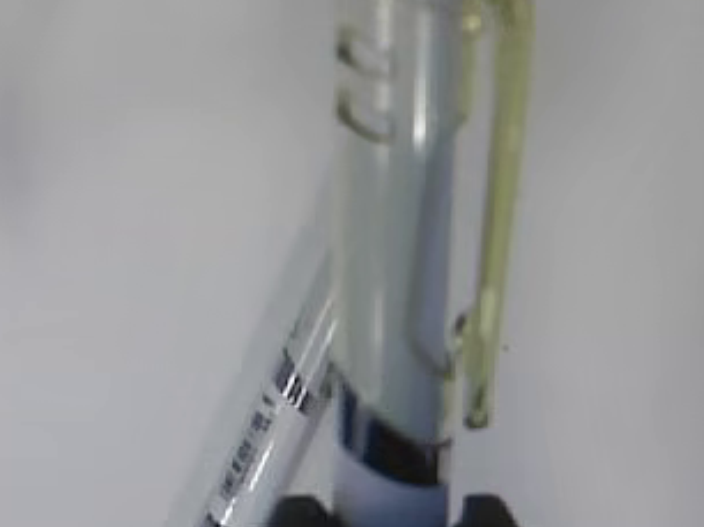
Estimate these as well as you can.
Input: how far away is the point at (8, 33) from the camera in this shot
[cm]
Output: roughly 24.9cm
Input: Need depth of the point at (208, 309) from the camera. [cm]
Output: roughly 25.3cm
Input: What's the range from the camera to the point at (231, 392) (cm)?
Output: roughly 25.5cm
Input: What distance separates the point at (509, 426) from the camera (cm)?
Output: roughly 24.7cm
Input: From where this photo was taken, how far away is the point at (182, 350) (cm)?
Output: roughly 25.5cm
Input: Not the pixel distance, the real one: how far is the point at (231, 392) from the point at (622, 215) (cm)?
Output: roughly 9.5cm
